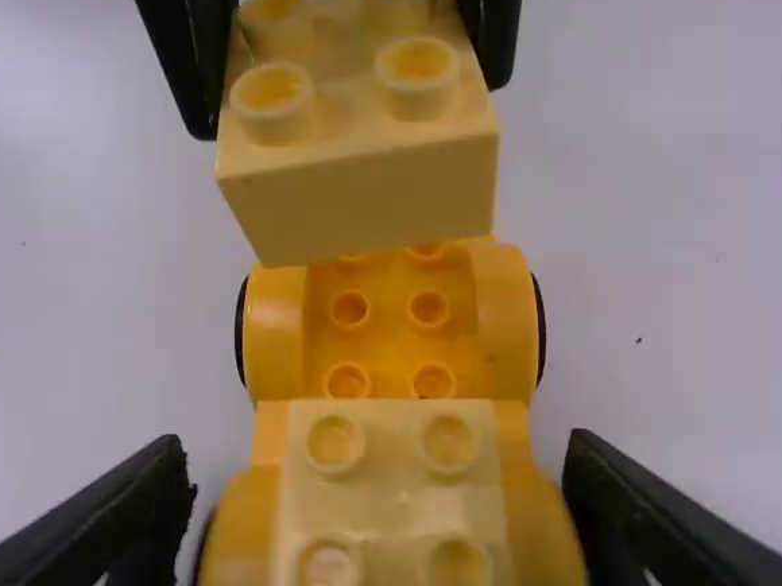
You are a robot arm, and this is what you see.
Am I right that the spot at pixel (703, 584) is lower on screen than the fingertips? yes
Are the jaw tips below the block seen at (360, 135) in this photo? yes
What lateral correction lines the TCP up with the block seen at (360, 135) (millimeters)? left: 2
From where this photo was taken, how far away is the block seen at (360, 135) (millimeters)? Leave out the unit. 61
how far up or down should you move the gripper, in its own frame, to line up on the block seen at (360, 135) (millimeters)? up: 60
